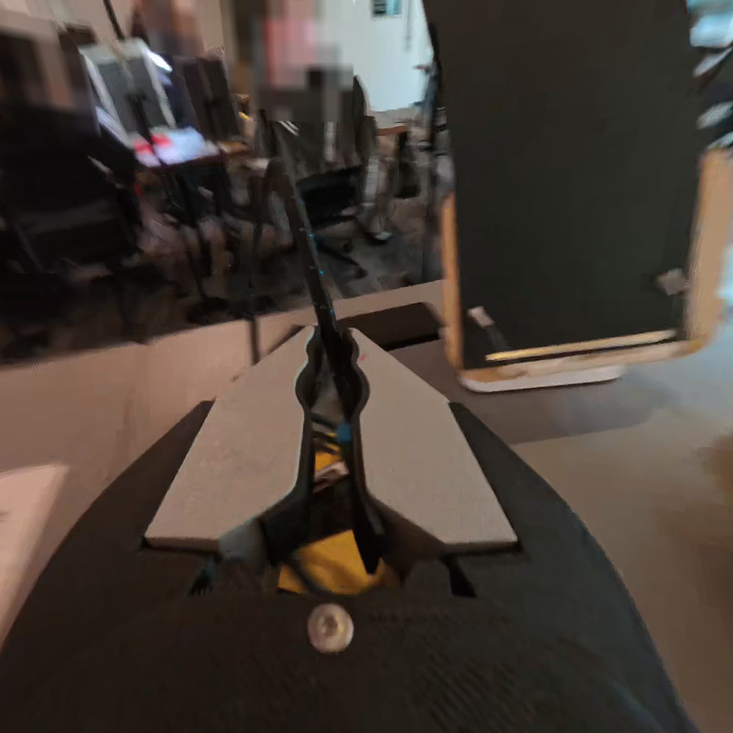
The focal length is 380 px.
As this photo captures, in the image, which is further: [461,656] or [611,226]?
[611,226]

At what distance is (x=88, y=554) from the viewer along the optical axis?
58 millimetres

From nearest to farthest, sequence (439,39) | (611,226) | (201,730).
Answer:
1. (201,730)
2. (439,39)
3. (611,226)

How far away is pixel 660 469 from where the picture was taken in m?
0.468

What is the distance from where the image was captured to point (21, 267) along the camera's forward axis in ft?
6.527

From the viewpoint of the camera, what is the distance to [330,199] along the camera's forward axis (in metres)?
1.988

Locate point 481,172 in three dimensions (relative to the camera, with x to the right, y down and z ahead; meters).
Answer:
(0.124, -0.215, 0.426)

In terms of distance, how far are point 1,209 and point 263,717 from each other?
90.19 inches

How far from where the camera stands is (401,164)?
2.261m

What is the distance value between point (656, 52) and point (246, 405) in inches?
23.79

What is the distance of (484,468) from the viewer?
0.080 m

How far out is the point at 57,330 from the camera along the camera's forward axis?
6.428 ft

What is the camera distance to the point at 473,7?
0.410 metres

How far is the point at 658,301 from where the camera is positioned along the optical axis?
48.1 cm

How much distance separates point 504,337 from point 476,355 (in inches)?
1.52

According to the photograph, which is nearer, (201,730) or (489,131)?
(201,730)

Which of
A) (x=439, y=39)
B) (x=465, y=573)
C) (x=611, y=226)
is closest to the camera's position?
(x=465, y=573)

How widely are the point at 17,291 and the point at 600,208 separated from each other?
2754 millimetres

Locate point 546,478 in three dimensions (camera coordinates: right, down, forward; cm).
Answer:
(20.7, 13.0, 46.0)

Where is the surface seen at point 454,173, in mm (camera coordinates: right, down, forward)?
(94, -212, 421)

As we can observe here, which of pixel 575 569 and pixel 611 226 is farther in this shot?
pixel 611 226

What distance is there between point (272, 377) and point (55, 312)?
271.9cm

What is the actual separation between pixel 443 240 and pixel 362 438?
39.2cm
